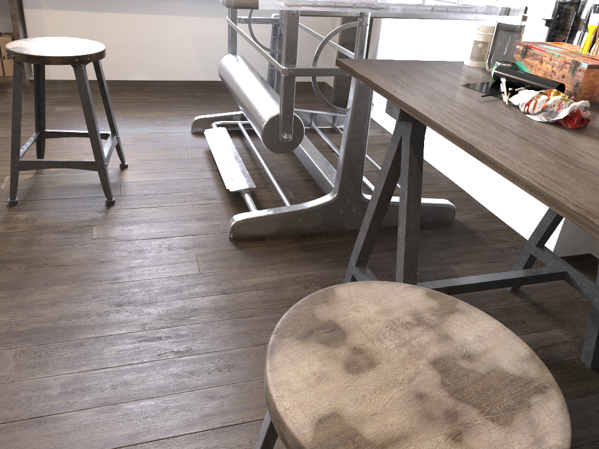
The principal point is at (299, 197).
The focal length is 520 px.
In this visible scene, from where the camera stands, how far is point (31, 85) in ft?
10.0

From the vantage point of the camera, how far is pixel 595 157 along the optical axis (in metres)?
0.77

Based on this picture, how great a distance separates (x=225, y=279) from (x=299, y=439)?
109cm

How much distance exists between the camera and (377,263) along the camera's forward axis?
167cm

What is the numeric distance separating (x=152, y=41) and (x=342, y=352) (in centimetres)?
310

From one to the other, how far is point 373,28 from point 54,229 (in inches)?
81.6

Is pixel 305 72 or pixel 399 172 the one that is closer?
pixel 399 172

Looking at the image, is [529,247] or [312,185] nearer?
[529,247]

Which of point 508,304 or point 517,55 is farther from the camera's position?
point 508,304

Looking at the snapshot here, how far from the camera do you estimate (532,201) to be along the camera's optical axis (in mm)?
1863

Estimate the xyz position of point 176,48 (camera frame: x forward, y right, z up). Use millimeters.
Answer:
(3338, -790, 958)

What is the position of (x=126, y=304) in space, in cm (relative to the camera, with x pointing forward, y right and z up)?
(139, -47, -29)

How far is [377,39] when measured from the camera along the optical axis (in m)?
2.94

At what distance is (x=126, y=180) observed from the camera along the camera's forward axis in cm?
205

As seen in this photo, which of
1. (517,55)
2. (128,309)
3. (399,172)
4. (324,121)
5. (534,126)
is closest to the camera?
(534,126)

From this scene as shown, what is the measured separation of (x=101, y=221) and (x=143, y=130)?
0.91m

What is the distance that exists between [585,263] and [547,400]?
146cm

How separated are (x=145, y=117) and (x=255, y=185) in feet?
3.59

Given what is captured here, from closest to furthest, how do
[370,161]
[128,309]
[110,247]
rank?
[128,309] → [110,247] → [370,161]

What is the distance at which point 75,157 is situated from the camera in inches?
86.7

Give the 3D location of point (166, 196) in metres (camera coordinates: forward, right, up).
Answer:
(1.96, -0.50, 0.00)

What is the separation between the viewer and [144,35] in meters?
3.24

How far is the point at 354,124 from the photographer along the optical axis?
1662mm
